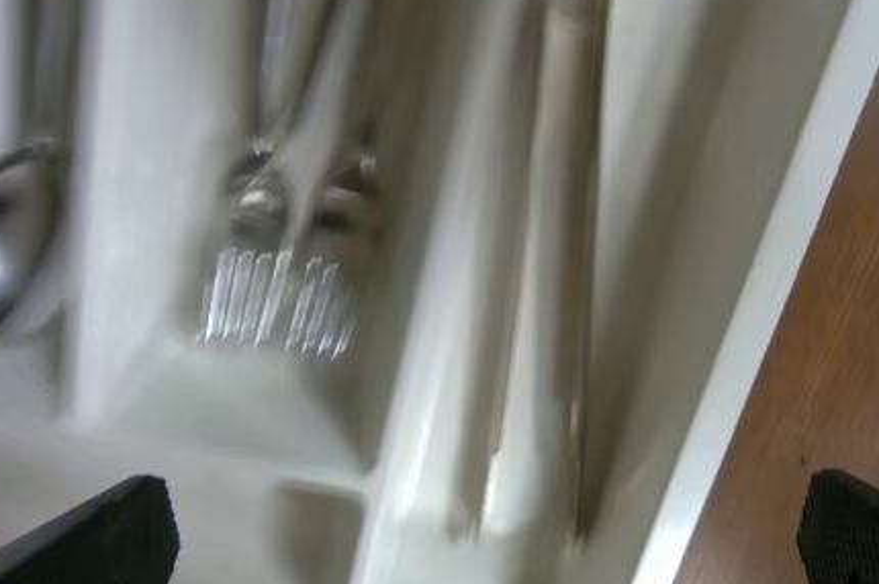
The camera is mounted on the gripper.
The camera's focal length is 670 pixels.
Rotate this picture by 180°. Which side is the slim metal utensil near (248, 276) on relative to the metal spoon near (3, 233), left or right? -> Left.
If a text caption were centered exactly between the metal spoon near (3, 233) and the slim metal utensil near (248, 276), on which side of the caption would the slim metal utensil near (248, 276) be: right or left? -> Right.
